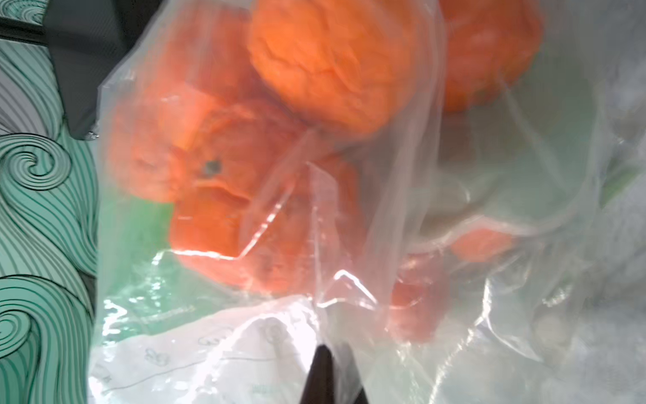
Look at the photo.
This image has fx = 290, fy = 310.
(1) Which is further off, point (29, 284) or point (288, 21)?
Solution: Point (29, 284), it's more distant.
(2) From where the camera is, is point (10, 360) the more distant one compared to point (624, 17)?
Solution: yes
(3) Which would the camera see as farther away: point (332, 352) or point (33, 170)?
Solution: Point (33, 170) lies farther out.
(4) Camera distance of point (599, 95)? Measure in inches.
Solution: Roughly 5.8 in.
